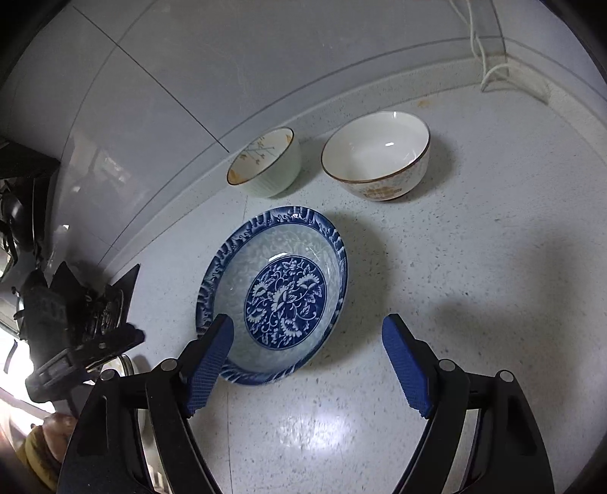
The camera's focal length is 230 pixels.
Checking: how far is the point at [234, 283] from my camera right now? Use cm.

28.2 centimeters

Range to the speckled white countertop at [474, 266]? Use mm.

168 millimeters

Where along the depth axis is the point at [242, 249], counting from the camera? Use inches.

11.4 inches

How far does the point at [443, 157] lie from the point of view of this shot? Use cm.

23.7 centimeters

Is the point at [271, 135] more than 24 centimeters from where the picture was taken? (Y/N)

Y

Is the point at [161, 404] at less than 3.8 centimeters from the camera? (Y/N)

N

